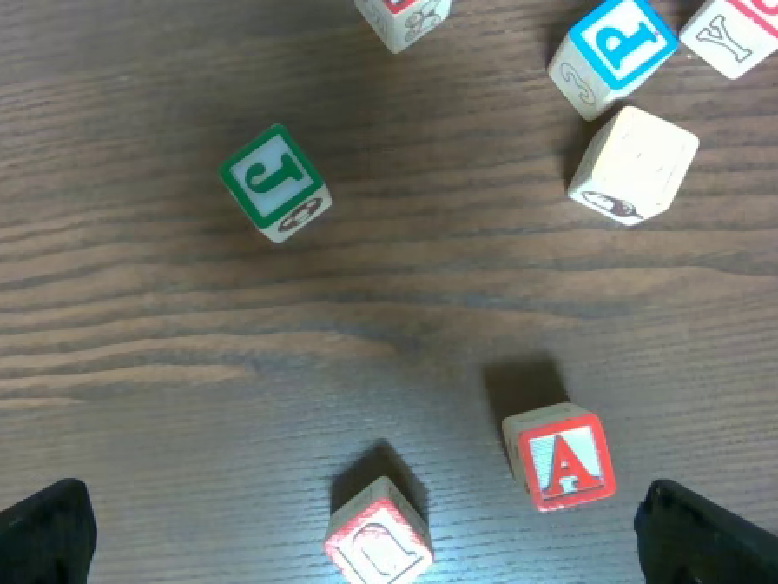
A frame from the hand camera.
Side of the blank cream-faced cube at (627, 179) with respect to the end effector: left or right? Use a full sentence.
To grasp the blank cream-faced cube at (627, 179), the jaws have to slide right.
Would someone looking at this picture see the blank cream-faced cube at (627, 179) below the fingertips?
No.
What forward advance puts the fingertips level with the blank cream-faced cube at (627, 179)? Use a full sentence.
Moving straight along its axis, the tool tip reaches the level of the blank cream-faced cube at (627, 179) after 0.133 m.
